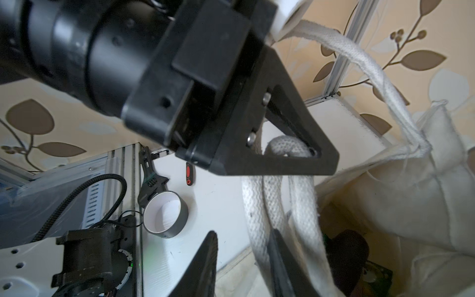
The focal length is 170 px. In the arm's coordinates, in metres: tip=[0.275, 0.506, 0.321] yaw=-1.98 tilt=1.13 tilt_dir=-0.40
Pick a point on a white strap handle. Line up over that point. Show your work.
White strap handle: pixel (280, 145)
Spot straight below the gripper: (243, 271)
Gap right in the image ≈ 0.024 m
Gap up in the image ≈ 0.043 m
Image right, in the arm's axes = (cos(yaw), sin(yaw)) = (cos(-1.98), sin(-1.98)) = (-0.398, -0.917)
Image up, in the arm's axes = (-sin(yaw), cos(yaw)) = (0.917, -0.398)
Move = gap right · image right + gap up · image up = 0.024 · (-0.398, -0.917) + 0.043 · (0.917, -0.398) = (0.030, -0.039) m
Target = tip + move = (0.275, 0.506) + (0.030, -0.039) = (0.305, 0.467) m
Length of the move = √(0.030² + (-0.039)²) = 0.049 m
Lined up before the move (within 0.02 m)? 0.049 ≥ 0.02, so no
